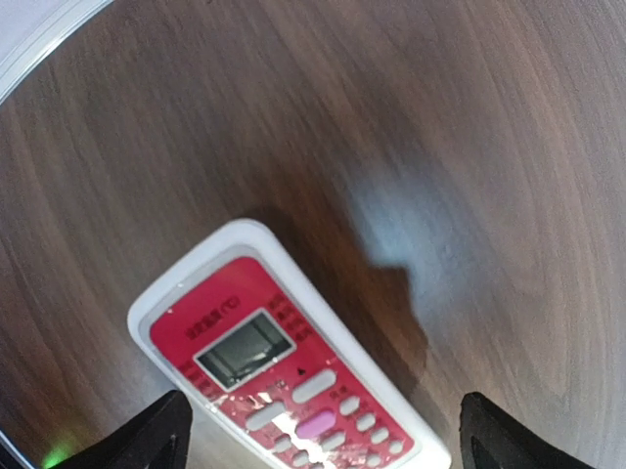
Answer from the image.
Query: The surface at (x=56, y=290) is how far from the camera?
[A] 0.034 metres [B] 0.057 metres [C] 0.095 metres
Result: [C] 0.095 metres
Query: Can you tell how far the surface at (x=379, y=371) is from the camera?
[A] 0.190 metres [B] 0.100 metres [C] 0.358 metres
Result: [B] 0.100 metres
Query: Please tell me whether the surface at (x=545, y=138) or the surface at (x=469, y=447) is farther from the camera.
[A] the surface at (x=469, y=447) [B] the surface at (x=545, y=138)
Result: [B] the surface at (x=545, y=138)
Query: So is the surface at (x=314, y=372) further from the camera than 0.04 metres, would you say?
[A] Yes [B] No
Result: [A] Yes
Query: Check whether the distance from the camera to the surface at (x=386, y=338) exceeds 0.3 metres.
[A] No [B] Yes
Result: [A] No
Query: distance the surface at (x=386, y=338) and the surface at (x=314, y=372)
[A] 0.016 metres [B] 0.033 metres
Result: [B] 0.033 metres
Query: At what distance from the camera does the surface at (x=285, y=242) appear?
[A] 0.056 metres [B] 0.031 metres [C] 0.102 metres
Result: [C] 0.102 metres
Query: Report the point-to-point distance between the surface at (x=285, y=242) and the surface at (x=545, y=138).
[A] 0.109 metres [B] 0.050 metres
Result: [A] 0.109 metres
